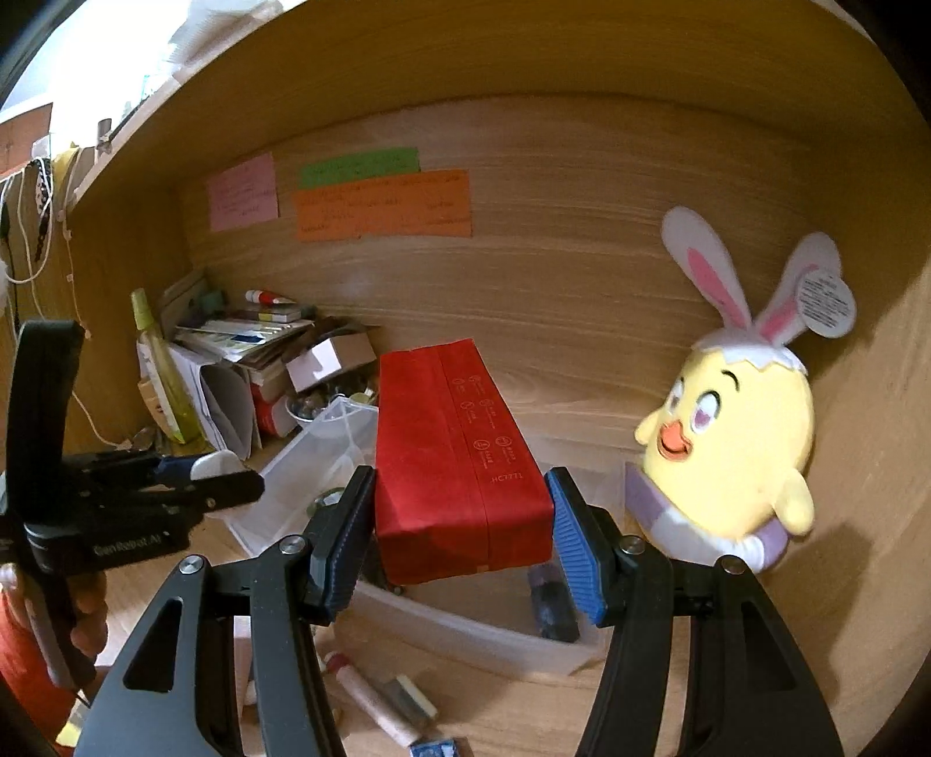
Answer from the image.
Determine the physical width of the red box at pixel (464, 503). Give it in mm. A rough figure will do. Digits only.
52

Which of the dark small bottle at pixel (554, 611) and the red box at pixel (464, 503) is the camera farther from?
dark small bottle

